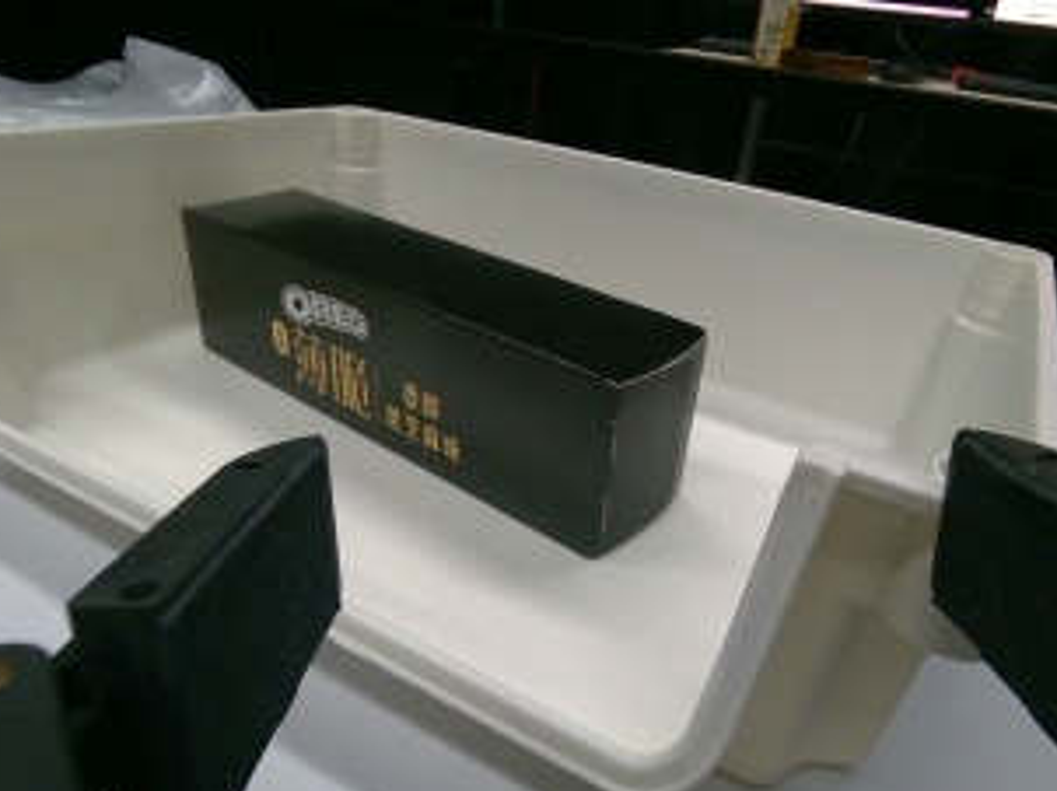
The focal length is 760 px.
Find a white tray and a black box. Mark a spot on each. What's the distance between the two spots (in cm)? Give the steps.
White tray: pixel (57, 334), depth ≈ 26.2 cm
Black box: pixel (516, 376), depth ≈ 19.8 cm
Difference in the image plane ≈ 16.5 cm
Depth difference = 26.2 − 19.8 = 6.4 cm
Straight-line distance = √(difference in the image plane² + depth difference²) = √(16.5² + 6.4²) = 17.7 cm
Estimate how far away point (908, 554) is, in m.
0.114
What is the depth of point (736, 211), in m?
0.289
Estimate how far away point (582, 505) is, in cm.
20.3
